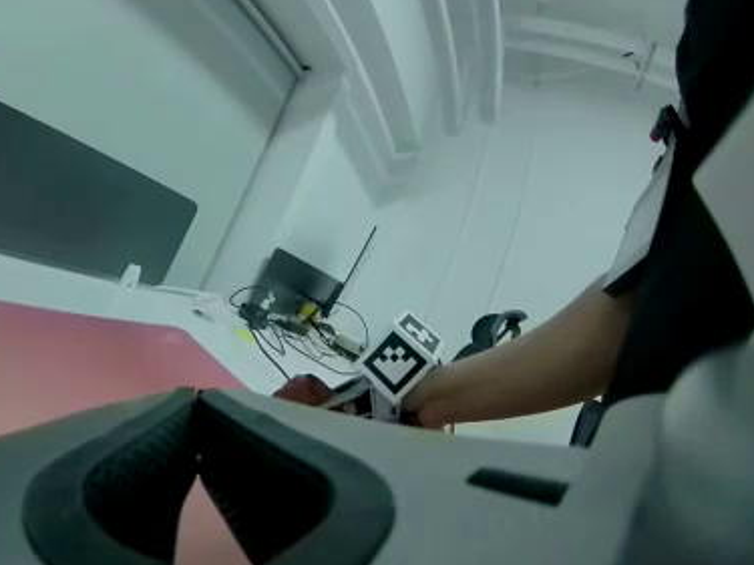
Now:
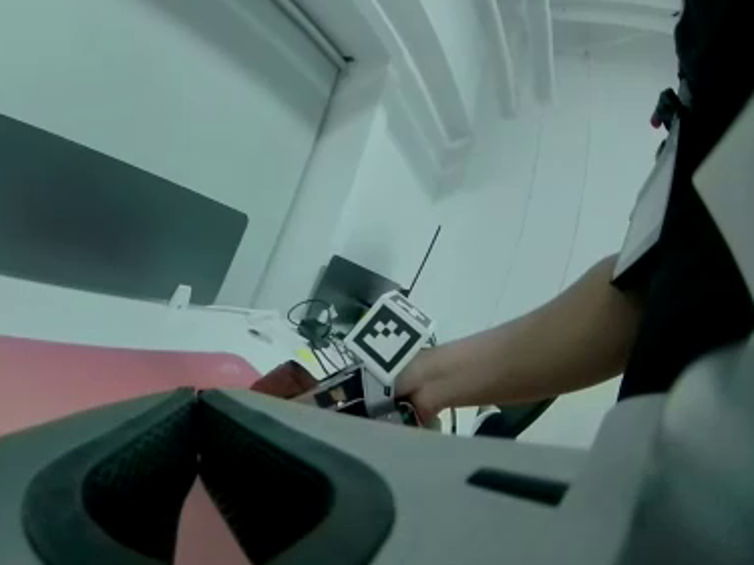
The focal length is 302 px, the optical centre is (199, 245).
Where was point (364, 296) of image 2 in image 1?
[306, 290]
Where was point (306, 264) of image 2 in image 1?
[251, 254]
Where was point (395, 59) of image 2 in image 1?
[349, 71]
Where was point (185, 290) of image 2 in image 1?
[136, 269]
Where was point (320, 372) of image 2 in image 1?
[257, 350]
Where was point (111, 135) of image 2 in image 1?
[74, 120]
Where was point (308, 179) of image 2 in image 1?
[258, 177]
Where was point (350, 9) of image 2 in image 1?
[312, 21]
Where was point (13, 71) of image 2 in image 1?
out of view
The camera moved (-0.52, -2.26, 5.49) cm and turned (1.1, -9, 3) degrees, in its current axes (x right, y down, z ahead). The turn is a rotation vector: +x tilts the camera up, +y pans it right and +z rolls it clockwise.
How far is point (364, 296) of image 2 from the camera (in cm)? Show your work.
Same point in image 1: (306, 290)
Lens distortion: too large to triangulate
Depth by eye ≈ 116.8 cm
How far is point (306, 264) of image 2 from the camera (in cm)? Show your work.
Same point in image 1: (251, 254)
Lens distortion: small
Corrected for the turn = (251, 254) rotated by (-1.1, 9, -3) degrees = (302, 256)
Disparity in y = 256 - 264 = -8 px, too small to triangulate
Depth by eye ≈ 107.2 cm
